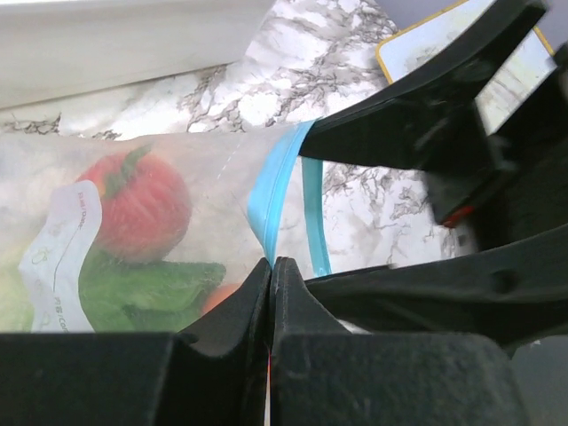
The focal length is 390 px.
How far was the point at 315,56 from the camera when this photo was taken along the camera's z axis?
0.576 m

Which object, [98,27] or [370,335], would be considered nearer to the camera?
[370,335]

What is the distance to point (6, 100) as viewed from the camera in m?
0.348

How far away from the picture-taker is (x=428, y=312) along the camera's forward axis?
0.136 metres

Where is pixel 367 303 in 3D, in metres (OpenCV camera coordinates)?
(0.031, 0.033, 0.140)

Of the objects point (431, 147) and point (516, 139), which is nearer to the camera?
point (516, 139)

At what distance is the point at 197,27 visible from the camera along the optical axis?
37.1cm

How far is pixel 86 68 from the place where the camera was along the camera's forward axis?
1.159ft

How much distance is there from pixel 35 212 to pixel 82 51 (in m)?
0.140

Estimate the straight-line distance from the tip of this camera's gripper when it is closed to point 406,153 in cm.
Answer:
10.3

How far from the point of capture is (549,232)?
0.351 feet

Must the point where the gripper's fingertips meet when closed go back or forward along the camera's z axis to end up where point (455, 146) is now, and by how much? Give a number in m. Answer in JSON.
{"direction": "forward", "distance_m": 0.040}

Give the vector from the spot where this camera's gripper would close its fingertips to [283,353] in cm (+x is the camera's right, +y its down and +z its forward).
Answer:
(0.3, -0.8, -11.6)

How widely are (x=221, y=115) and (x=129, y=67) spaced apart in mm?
115

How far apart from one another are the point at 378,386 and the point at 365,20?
740 mm

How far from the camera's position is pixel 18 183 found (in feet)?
1.091

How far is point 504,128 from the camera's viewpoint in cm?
17.0

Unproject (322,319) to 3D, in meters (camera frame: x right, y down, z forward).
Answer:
(0.009, 0.024, 0.086)

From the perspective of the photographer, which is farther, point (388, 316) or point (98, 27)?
point (98, 27)

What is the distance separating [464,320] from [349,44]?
1.903 ft

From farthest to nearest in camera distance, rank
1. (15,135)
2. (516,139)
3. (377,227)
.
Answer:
1. (377,227)
2. (15,135)
3. (516,139)

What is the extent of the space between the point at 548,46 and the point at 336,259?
42.2 cm

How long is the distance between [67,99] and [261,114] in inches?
8.41

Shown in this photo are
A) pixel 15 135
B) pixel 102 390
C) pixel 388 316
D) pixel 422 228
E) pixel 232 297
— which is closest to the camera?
pixel 102 390

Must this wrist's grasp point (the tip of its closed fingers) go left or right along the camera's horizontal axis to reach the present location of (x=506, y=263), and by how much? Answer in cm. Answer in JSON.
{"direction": "right", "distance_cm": 7.0}

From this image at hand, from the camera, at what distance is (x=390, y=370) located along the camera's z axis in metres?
0.031

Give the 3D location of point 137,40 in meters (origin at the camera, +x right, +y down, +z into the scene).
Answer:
(-0.129, -0.152, 0.341)
